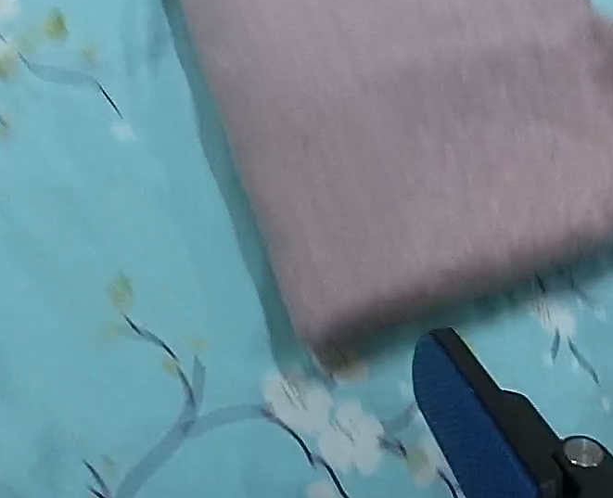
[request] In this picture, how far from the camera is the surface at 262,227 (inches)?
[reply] Maybe 9.2 inches.
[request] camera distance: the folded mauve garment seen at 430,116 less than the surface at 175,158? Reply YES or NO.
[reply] YES
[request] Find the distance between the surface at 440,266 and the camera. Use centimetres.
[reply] 21.4 centimetres or so.
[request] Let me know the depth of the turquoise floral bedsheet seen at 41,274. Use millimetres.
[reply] Roughly 245 millimetres.
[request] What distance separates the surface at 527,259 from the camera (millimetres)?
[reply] About 219 millimetres from the camera.
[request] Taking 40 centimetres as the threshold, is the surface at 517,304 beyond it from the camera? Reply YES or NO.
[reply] NO
